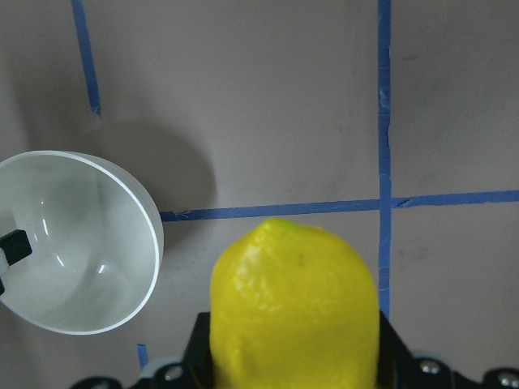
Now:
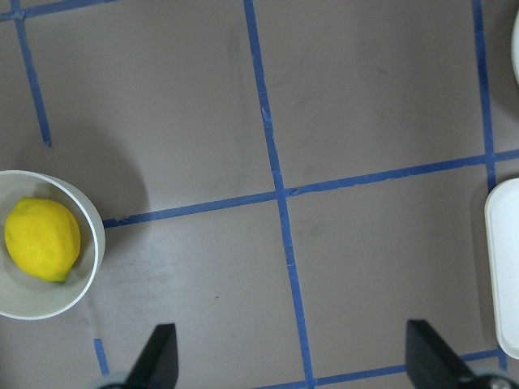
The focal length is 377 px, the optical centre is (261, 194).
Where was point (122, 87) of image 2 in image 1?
[196, 46]
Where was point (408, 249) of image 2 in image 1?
out of view
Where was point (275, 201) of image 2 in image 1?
[377, 212]
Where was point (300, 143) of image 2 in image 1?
[423, 141]
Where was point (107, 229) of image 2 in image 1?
[164, 225]
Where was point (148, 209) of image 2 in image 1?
[216, 205]
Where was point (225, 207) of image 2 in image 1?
[311, 213]
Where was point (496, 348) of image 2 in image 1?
out of view
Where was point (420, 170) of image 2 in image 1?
out of view
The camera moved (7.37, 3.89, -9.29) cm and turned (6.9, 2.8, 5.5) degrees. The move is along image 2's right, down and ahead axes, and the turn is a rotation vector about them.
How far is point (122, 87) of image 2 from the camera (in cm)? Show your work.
Match in image 1: (196, 46)
Lens distortion: small
Without the rotation = (196, 46) rotated by (-6.9, -2.8, -5.5) degrees = (168, 102)
Parallax in x = 168 - 122 = 46 px
Pixels from centre = 168 - 261 = -93 px
Depth = (focal length * move right - pixels from centre * move ahead) / parallax = (377 * 7.37 - (-93) * (-9.29)) / 46 = (2778.49 - 863.97) / 46 = 1914.52 / 46 = 41.6 cm
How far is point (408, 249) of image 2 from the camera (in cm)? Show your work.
Match in image 1: out of view, so can't triangulate
Depth by eye: about 43.8 cm
